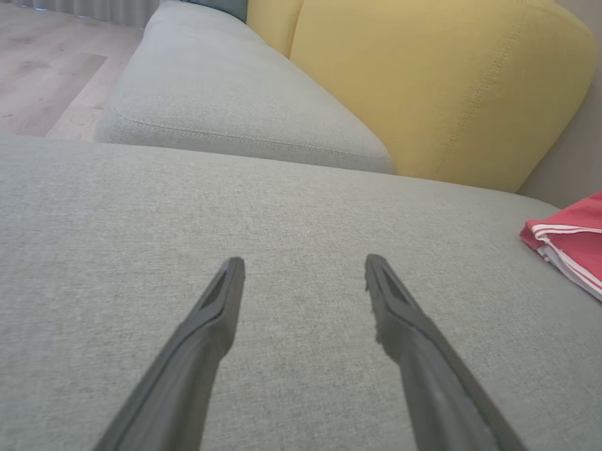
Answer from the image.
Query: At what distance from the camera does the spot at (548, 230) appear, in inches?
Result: 12.7 inches.
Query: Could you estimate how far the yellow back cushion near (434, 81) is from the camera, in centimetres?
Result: 62.9 centimetres.
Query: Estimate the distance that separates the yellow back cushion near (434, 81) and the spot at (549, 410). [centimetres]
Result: 62.2 centimetres.
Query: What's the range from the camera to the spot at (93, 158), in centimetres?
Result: 28.1 centimetres.
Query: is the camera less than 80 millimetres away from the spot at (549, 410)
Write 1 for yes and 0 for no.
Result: 0
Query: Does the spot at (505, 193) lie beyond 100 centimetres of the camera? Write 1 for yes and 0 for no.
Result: 0
